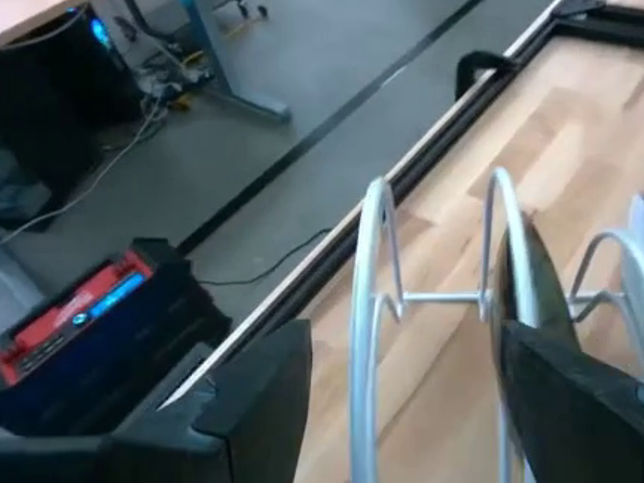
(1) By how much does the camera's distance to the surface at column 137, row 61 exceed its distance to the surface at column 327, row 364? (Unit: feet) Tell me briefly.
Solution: Estimated 7.7 feet.
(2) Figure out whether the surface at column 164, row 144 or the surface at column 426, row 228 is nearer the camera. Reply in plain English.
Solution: The surface at column 426, row 228, by the look of it.
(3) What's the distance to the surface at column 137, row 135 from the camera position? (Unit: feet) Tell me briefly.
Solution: Roughly 7.7 feet.
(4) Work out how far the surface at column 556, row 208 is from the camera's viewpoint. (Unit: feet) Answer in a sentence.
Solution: The camera is 1.6 feet from the surface at column 556, row 208.
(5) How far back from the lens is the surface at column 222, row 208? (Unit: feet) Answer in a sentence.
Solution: The camera is 6.3 feet from the surface at column 222, row 208.
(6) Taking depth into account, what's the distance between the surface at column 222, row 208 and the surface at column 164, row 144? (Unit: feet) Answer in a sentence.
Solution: I get 2.0 feet.
